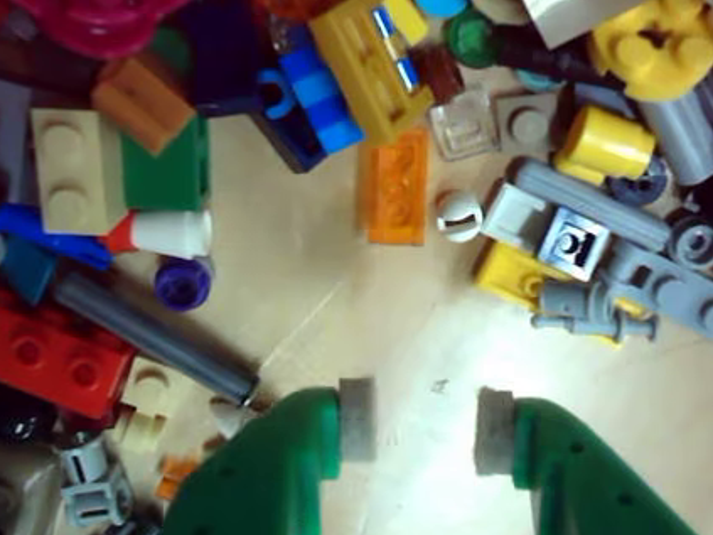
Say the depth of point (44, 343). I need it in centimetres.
The distance between the lens and point (44, 343) is 10.1 centimetres.
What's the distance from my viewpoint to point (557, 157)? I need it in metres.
Point (557, 157) has a depth from the camera of 0.097 metres.
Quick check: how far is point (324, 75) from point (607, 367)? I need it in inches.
Straight-line distance, point (324, 75) to point (607, 367): 2.9 inches.
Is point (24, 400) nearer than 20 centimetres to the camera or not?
Yes.
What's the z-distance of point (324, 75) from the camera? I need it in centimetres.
The camera sees point (324, 75) at a depth of 8.4 centimetres.
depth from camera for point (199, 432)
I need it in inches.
From where the picture was taken, point (199, 432) is about 4.5 inches away.
